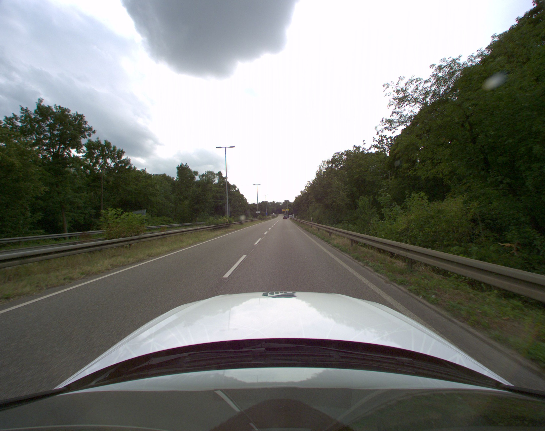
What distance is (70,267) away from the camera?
5.90 m

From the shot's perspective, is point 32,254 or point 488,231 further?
point 488,231

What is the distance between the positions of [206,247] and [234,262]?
13.5 ft

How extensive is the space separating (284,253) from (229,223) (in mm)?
16716

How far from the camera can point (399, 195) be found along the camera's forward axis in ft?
95.1

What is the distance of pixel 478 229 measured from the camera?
8033 millimetres

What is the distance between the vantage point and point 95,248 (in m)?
6.96

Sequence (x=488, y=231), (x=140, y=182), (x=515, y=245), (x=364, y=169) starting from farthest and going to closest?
(x=140, y=182) > (x=364, y=169) > (x=488, y=231) > (x=515, y=245)

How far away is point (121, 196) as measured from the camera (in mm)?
40134

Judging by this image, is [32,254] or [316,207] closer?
[32,254]

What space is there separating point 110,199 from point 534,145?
4999 cm

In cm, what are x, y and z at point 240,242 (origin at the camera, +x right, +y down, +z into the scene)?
(-206, 164, 1189)

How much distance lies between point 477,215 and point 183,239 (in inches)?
557

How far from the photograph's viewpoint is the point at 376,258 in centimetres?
631

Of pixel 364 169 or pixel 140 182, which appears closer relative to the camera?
pixel 364 169

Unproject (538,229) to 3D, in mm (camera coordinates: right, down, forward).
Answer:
(7641, 427, 5946)

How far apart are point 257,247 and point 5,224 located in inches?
879

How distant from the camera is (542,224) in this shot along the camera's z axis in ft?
20.1

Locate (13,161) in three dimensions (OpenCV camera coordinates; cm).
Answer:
(-1912, -380, 1485)

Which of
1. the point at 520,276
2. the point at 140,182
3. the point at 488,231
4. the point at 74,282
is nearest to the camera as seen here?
the point at 520,276

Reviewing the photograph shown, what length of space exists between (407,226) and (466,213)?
7.49 ft

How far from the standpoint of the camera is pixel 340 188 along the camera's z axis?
26059 millimetres

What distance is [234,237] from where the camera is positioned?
597 inches
